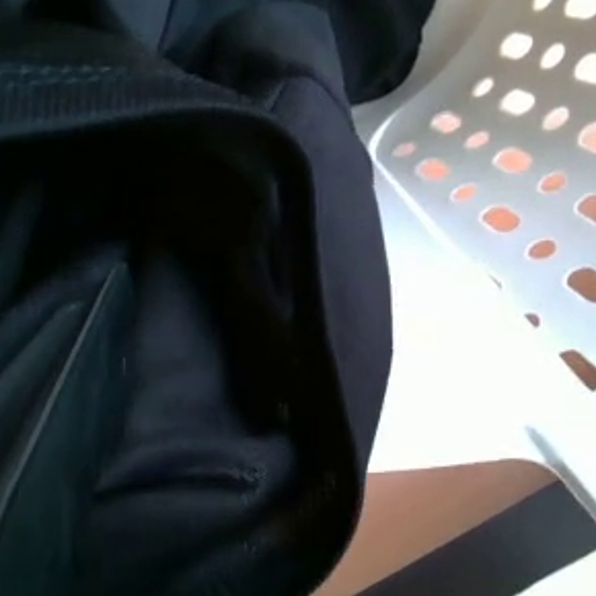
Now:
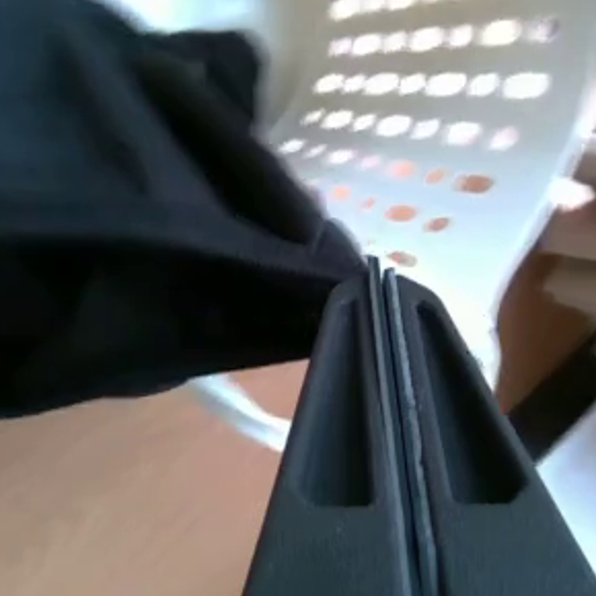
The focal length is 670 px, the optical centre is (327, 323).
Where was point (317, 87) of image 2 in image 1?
[493, 35]
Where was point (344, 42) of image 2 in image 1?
out of view
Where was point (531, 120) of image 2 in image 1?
out of view
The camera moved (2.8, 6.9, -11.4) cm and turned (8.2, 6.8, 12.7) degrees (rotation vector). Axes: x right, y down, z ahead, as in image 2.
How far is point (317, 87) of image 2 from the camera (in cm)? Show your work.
In image 1: (493, 35)
Lens distortion: small
Corrected for the turn = (493, 35) rotated by (-8.2, -6.8, -12.7) degrees = (353, 127)
Disparity in y = 127 − 87 = 40 px
Pixels from centre = 127 − 323 = -196 px
Depth = (focal length × move down − pixels from centre × move ahead) ÷ disparity = (670 × 6.9 − (-196) × (-11.4)) ÷ 40 = (4623 − 2234.4) ÷ 40 = 2388.6 ÷ 40 = 59.7 cm
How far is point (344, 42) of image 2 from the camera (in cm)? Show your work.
In image 1: out of view, so can't triangulate
Depth ≈ 57.3 cm
